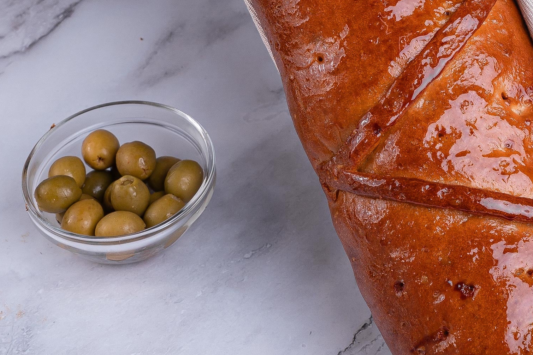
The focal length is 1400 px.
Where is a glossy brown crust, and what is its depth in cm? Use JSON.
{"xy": [449, 176], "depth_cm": 61.6}
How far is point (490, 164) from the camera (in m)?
0.62
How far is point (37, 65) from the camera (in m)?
0.83
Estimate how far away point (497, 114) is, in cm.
62.9
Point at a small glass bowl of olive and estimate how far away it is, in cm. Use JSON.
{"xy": [119, 180], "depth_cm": 71.4}
